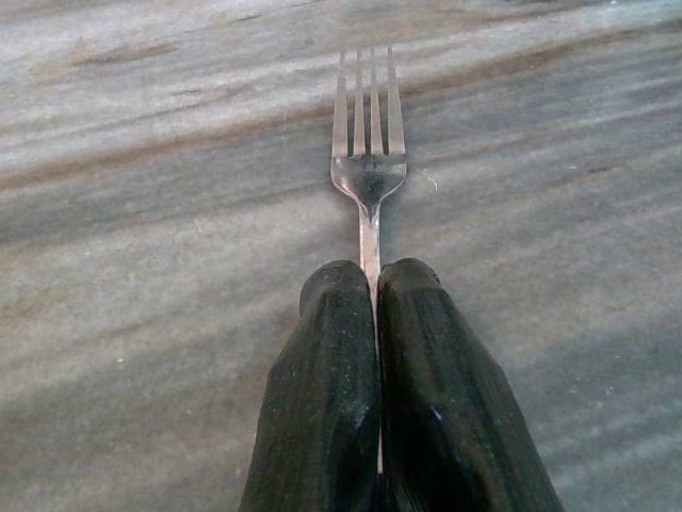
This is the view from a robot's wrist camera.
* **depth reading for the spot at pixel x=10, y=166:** 15.5 cm
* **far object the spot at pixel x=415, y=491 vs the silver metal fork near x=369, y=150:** the silver metal fork near x=369, y=150
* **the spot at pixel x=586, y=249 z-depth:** 11.5 cm
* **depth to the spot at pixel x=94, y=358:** 10.8 cm
